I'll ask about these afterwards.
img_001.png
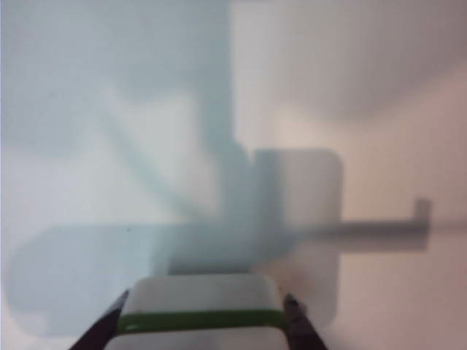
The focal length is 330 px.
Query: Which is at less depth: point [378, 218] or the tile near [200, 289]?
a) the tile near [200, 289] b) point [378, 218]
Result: a) the tile near [200, 289]
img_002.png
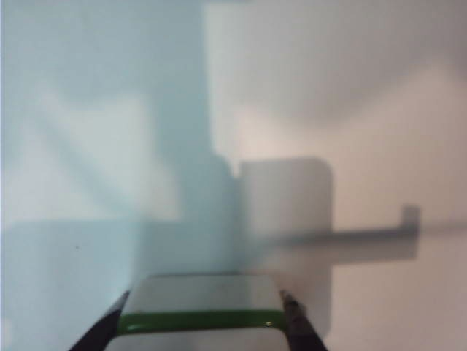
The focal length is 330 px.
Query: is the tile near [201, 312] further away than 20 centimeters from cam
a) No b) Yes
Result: a) No
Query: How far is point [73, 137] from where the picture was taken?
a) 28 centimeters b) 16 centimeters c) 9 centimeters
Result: c) 9 centimeters
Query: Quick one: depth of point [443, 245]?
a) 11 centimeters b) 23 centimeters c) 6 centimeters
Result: a) 11 centimeters
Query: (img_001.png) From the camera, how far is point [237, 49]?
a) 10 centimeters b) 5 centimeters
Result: a) 10 centimeters
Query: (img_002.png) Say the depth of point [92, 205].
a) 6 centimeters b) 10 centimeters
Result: b) 10 centimeters
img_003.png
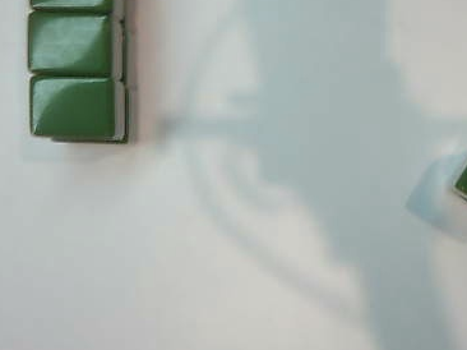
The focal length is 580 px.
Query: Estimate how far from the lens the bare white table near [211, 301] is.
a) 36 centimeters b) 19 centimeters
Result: a) 36 centimeters
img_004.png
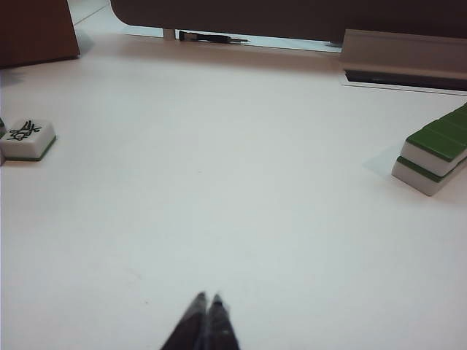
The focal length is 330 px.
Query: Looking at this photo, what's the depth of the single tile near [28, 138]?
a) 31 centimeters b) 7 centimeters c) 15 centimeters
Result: a) 31 centimeters
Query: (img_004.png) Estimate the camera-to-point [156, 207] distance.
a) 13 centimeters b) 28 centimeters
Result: b) 28 centimeters
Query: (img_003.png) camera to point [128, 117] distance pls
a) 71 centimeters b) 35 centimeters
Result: b) 35 centimeters
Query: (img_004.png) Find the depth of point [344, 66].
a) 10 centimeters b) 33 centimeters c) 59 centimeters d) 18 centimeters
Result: c) 59 centimeters
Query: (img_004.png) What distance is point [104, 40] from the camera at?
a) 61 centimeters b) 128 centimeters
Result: a) 61 centimeters
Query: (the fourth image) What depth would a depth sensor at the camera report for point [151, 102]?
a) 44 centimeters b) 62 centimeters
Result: a) 44 centimeters
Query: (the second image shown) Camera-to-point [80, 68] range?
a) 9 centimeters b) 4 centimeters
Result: a) 9 centimeters
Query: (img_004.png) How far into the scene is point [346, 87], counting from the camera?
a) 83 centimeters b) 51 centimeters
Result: b) 51 centimeters
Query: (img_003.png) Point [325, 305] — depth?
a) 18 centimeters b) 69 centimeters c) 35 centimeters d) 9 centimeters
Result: c) 35 centimeters
